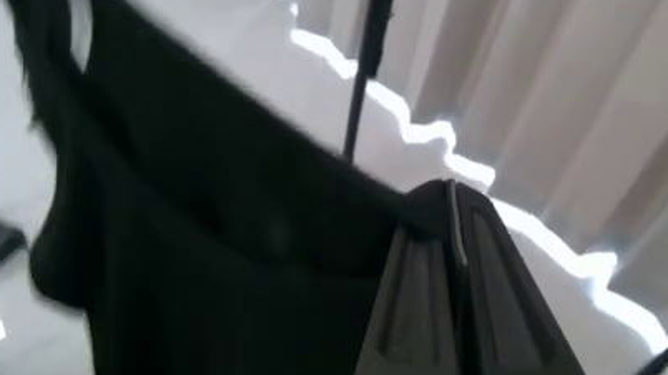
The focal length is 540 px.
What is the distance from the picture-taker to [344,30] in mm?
1759

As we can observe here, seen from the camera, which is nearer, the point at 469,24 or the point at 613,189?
the point at 613,189

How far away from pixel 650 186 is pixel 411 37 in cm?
78.6

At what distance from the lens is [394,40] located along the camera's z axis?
1611 millimetres

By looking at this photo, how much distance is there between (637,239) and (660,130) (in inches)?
10.71

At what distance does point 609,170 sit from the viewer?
3.834 feet

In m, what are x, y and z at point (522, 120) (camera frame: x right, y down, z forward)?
(0.472, -0.168, 1.305)

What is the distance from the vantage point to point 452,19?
1384mm

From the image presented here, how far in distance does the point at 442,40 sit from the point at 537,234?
57.7cm

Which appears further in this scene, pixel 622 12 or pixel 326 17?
pixel 326 17

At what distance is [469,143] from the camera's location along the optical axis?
1.502 metres

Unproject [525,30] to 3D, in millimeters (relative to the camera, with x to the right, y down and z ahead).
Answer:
(459, -375, 1253)

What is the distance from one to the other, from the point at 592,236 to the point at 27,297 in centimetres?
125.1

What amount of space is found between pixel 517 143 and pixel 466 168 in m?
0.220

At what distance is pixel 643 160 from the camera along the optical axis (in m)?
1.093

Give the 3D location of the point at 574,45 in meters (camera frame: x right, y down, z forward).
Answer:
(0.529, -0.314, 1.143)

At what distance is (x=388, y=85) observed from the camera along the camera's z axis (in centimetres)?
169.6

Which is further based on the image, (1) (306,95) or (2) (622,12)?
(1) (306,95)

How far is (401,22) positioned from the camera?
156.9cm

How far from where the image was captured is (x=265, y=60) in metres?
1.812

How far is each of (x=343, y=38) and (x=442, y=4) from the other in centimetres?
47.7

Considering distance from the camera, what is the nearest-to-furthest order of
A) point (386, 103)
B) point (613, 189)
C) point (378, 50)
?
point (378, 50), point (613, 189), point (386, 103)

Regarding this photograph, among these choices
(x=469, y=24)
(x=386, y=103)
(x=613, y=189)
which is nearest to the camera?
(x=613, y=189)
